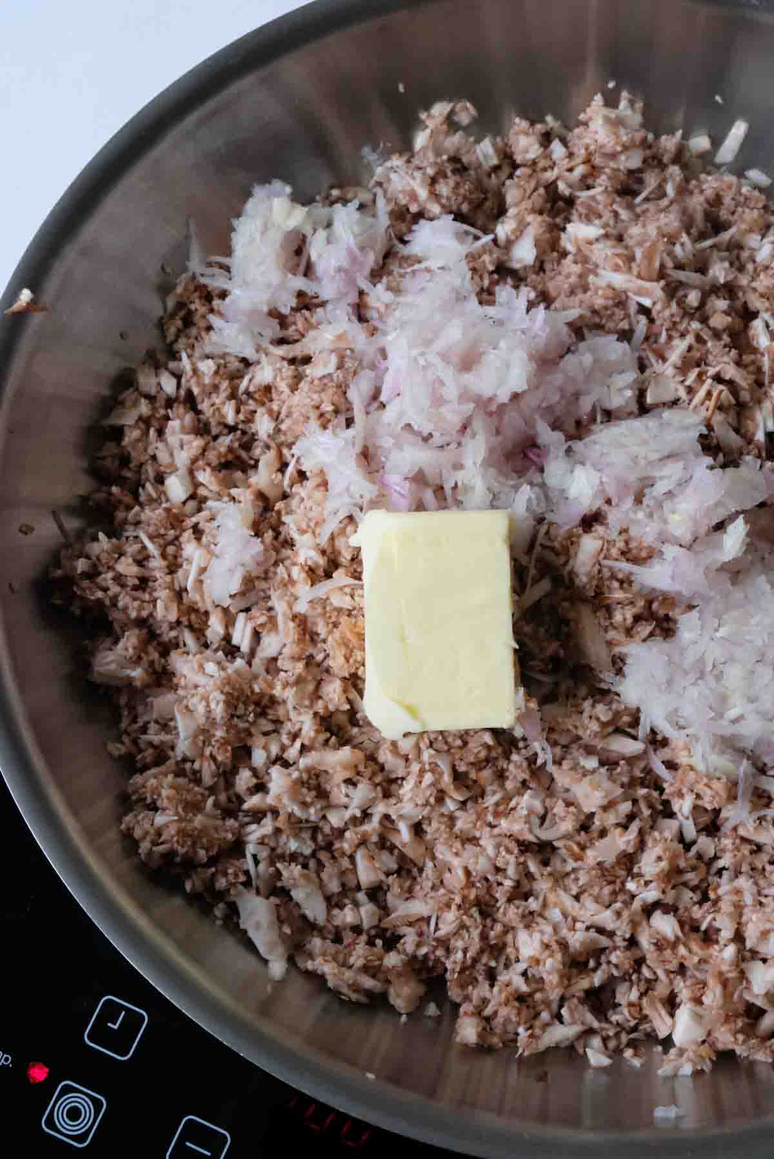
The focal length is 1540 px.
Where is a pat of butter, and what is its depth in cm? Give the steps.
Pixel: (438, 620)
Endpoints: (433, 511), (443, 727)
Span in the image = sqrt((443 - 433)**2 + (727 - 511)**2) = 216 px
Actual span ~ 5.3 cm
Depth = focal length * actual span / span in the image = 1540 * 5.3 / 216 = 37.8 cm
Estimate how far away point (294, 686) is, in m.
0.395
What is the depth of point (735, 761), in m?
0.389
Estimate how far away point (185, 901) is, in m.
0.391
